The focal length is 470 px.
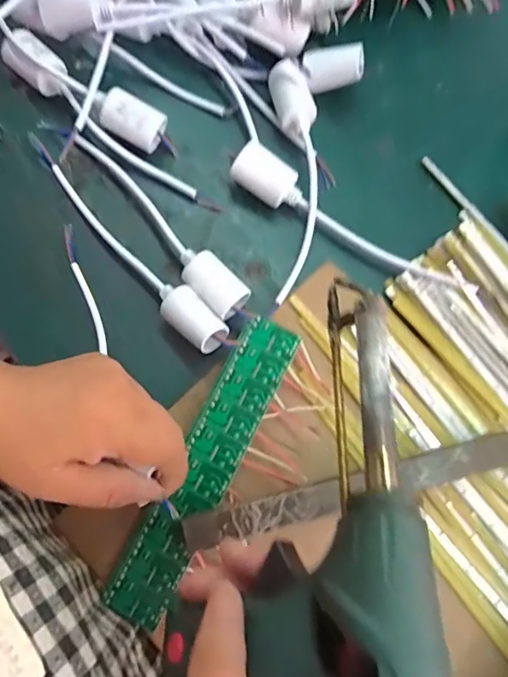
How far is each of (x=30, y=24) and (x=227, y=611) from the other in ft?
1.439

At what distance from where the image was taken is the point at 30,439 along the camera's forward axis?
212mm

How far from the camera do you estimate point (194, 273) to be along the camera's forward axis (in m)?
0.327

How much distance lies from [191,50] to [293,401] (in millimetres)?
294

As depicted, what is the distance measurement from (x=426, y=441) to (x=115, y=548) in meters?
0.218

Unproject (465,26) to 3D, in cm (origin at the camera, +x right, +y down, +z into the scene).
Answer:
(16.7, -24.9, 40.5)

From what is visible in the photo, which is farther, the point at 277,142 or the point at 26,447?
the point at 277,142

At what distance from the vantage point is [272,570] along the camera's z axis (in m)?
0.205

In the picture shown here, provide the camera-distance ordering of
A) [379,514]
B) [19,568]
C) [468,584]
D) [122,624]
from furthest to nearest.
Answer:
[468,584]
[122,624]
[19,568]
[379,514]

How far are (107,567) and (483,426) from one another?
0.872 feet

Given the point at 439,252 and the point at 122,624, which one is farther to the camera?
the point at 439,252

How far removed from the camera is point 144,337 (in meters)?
0.344

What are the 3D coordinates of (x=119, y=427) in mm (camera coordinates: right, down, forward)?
(-65, 43, 222)

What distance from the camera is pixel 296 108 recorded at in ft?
1.182

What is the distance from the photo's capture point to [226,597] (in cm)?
19.5

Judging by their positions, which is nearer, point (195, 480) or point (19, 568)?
point (19, 568)

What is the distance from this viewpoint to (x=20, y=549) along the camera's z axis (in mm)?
218

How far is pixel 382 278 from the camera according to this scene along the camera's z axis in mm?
359

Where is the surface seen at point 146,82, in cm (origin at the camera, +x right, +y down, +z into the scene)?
(-8.8, -20.6, 38.5)

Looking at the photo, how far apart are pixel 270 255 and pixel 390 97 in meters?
0.164

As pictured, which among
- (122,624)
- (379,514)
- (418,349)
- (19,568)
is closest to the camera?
(379,514)

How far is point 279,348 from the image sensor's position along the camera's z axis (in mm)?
323

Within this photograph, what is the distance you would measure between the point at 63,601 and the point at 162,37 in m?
0.411
